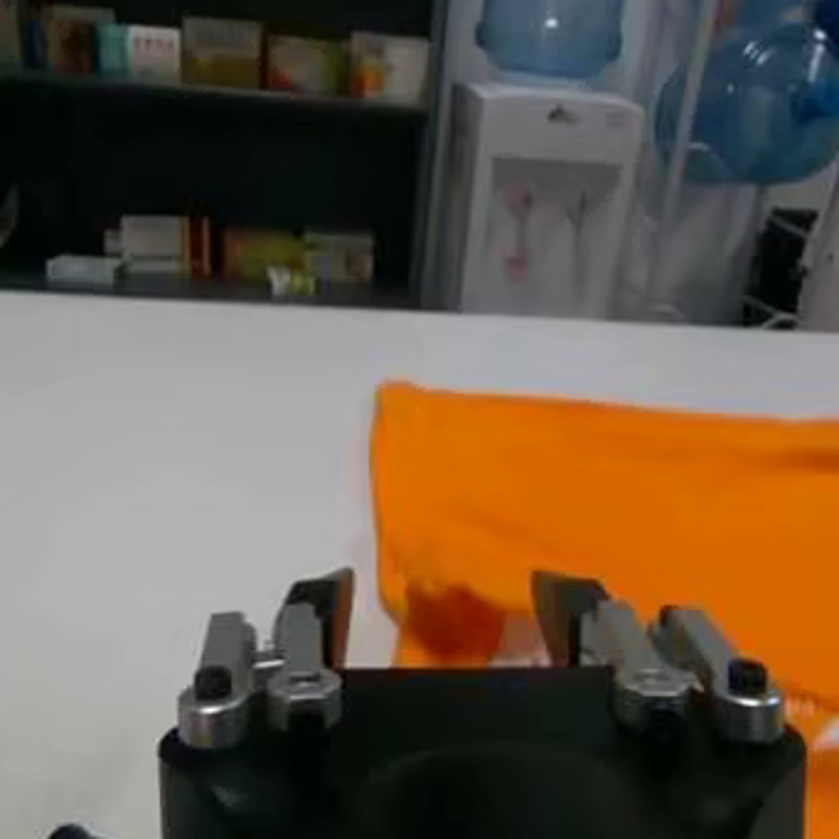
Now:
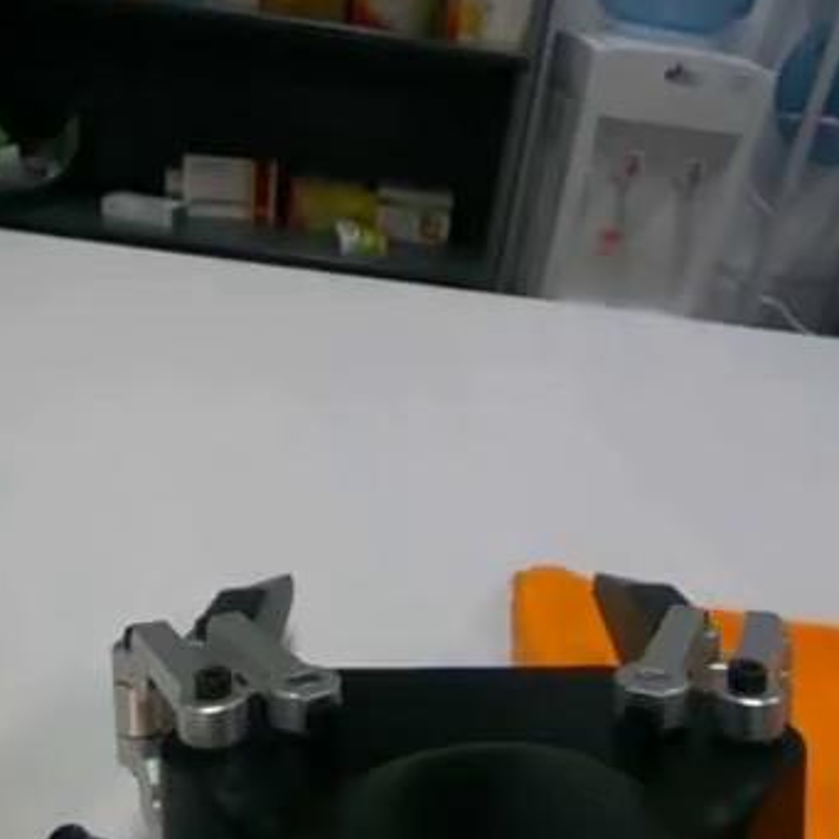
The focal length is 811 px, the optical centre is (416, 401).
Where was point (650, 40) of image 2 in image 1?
[533, 86]
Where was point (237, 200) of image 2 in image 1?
[173, 255]
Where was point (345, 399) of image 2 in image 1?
[265, 393]
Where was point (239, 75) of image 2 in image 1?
[167, 140]
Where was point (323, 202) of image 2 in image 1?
[254, 251]
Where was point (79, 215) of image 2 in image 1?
[26, 278]
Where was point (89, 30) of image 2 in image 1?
[23, 109]
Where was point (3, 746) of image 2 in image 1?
[48, 601]
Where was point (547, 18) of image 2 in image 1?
[441, 73]
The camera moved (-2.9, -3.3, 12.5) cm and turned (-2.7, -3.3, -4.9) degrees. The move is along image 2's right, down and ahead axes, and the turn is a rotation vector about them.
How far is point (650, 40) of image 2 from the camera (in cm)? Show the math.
Same point in image 1: (533, 86)
Lens distortion: small
Without the rotation = (533, 86) rotated by (2.7, 3.3, 4.9) degrees = (613, 51)
Disparity in x = 613 − 650 = -37 px
Pixels from centre = 613 − 416 = 197 px
Depth = (focal length × move right − pixels from centre × move ahead) ÷ disparity = (811 × (-2.9) − 197 × 12.5) ÷ (-37) = (-2351.9 − 2462.5) ÷ (-37) = -4814.4 ÷ (-37) = 130.1 cm
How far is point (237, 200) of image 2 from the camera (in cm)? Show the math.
Same point in image 1: (173, 255)
Lens distortion: small
Without the rotation = (173, 255) rotated by (2.7, 3.3, 4.9) degrees = (236, 199)
Disparity in x = 236 − 237 = -1 px, too small to triangulate
Estimated depth ≈ 154.5 cm
